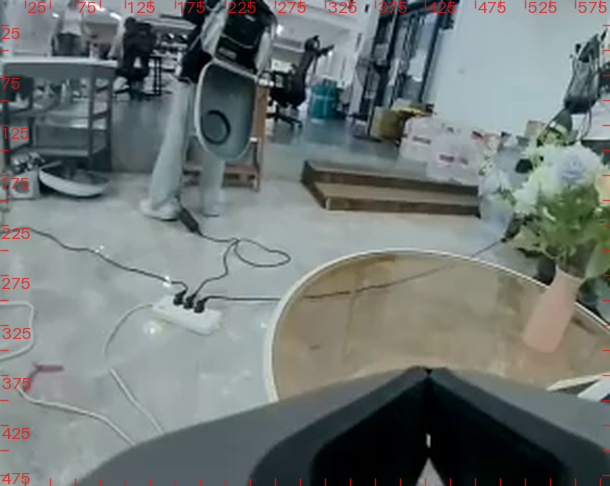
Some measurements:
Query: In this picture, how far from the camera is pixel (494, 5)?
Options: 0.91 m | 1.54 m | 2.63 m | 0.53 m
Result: 2.63 m
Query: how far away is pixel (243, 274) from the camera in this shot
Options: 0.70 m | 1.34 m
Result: 1.34 m
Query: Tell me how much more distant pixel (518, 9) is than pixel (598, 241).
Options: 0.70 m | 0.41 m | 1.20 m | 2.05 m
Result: 2.05 m
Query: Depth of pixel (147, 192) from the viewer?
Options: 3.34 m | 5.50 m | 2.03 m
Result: 2.03 m
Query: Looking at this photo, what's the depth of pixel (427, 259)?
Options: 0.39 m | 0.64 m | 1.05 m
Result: 0.64 m
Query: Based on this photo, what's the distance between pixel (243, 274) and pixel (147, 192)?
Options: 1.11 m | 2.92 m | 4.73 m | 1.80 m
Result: 1.11 m
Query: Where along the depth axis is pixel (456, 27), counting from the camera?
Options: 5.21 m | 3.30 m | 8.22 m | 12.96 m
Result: 3.30 m
